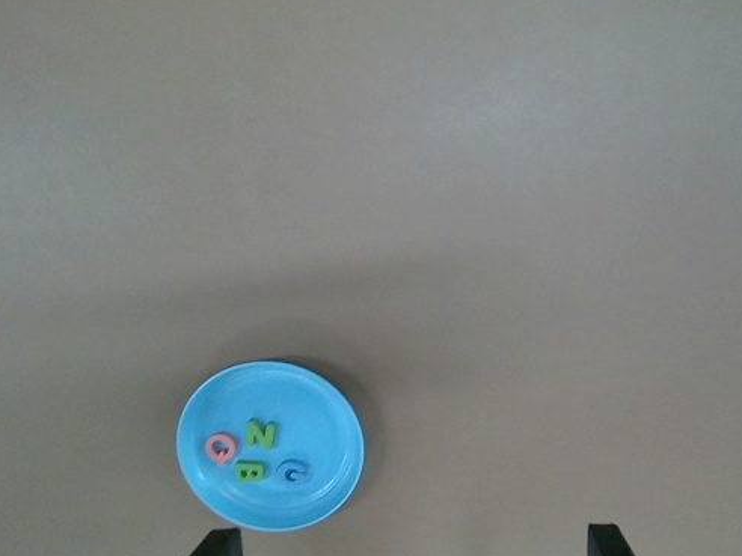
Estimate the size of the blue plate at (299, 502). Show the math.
True size ≈ 19.9 cm
Edge pixels: (175, 446), (364, 446)
Size in the image = 364 − 175 = 189 px
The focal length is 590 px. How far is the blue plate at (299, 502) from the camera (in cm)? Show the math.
Distance = focal length × true size / size in the image = 590 × 19.9 / 189 = 62.1 cm
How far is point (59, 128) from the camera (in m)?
0.56
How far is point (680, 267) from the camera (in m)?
0.62
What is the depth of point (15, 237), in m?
0.58
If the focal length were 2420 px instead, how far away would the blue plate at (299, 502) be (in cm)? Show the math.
Distance = focal length × true size / size in the image = 2420 × 19.9 / 189 = 254.8 cm
